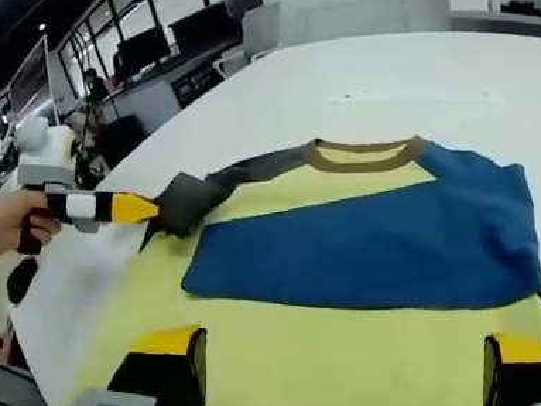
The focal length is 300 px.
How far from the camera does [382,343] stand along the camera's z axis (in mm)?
160

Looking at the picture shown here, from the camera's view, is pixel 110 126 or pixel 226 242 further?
pixel 110 126

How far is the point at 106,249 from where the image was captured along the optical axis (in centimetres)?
36.4

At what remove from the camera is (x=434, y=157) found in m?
0.264

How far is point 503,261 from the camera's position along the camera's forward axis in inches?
6.20

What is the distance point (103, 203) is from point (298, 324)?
0.225 m

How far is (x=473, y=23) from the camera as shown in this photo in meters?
1.425

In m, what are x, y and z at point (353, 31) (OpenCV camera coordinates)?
(0.284, -0.653, 0.967)

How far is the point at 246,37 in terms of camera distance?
2.132m

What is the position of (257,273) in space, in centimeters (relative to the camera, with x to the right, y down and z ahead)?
(-1.2, 5.7, 24.0)

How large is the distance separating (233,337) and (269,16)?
2285 millimetres

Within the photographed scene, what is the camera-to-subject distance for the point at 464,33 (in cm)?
68.1

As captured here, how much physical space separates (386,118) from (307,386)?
13.45 inches

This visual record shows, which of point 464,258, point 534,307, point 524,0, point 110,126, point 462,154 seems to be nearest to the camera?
point 534,307

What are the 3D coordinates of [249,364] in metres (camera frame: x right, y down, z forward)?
(-0.019, 0.108, 0.182)

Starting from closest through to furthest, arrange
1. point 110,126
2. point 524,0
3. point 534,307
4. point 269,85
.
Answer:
point 534,307
point 269,85
point 524,0
point 110,126

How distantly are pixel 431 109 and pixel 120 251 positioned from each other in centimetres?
45.6

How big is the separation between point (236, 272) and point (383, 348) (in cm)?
13.6

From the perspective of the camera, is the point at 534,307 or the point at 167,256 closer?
the point at 534,307

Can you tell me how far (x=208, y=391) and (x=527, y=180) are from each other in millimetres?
325

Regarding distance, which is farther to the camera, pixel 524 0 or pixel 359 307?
pixel 524 0

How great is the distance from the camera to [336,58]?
0.699 m

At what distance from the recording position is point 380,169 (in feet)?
0.936
